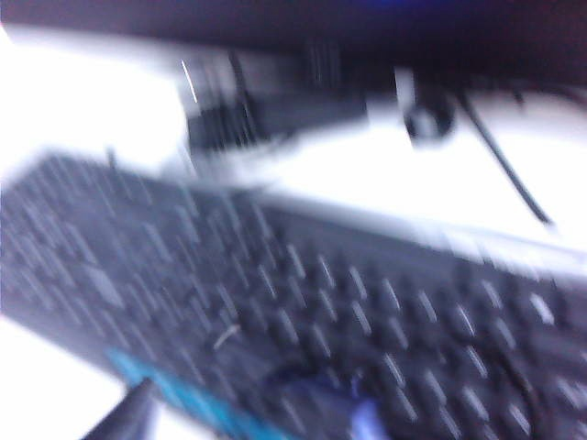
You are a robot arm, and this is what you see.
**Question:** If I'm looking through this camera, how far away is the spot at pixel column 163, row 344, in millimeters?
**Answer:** It's 214 millimeters away.

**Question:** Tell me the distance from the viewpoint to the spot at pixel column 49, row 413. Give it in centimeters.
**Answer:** Somewhere near 21.5 centimeters.

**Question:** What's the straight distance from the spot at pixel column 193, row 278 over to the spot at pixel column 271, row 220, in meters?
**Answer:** Estimated: 0.058 meters.

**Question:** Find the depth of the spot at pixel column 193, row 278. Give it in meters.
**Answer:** 0.237 meters or so.

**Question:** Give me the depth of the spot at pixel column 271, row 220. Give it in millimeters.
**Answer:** The depth is 260 millimeters.

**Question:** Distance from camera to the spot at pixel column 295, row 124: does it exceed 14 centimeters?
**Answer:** Yes.

